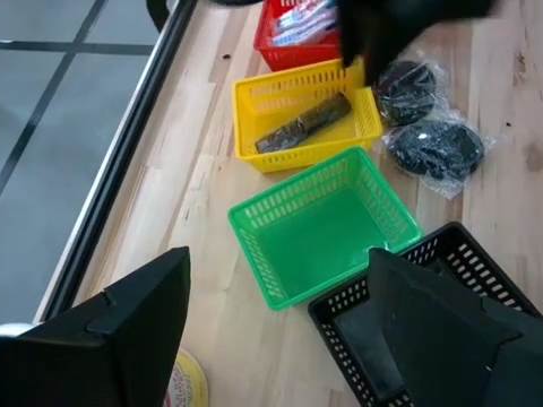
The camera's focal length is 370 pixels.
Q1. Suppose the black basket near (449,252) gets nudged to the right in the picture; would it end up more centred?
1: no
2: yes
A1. 1

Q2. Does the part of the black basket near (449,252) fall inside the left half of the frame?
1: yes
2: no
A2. 2

